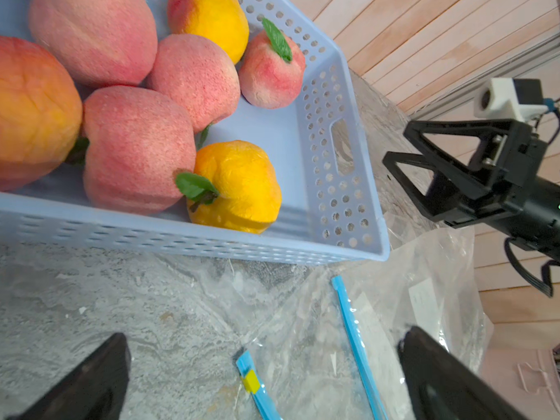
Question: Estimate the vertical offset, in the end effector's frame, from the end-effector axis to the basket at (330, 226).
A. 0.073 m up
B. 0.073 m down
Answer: B.

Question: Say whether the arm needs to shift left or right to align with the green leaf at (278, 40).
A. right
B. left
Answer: A.

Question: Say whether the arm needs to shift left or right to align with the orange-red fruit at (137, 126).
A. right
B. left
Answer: B.

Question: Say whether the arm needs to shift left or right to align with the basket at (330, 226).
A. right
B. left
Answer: A.

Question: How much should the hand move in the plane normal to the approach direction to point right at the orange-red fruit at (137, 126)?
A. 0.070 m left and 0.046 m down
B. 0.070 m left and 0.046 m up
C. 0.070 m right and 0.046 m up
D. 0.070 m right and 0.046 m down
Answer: B.

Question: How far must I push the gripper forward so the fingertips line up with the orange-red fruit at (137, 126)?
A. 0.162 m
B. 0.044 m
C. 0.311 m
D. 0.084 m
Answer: D.

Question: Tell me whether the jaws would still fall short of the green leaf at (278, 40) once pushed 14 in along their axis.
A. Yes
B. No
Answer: B.

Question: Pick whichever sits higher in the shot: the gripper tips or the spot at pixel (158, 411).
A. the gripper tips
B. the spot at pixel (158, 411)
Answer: A.

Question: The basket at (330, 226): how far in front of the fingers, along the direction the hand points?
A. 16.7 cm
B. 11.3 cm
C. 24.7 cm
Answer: A.

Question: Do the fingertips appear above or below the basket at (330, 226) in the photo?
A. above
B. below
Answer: B.

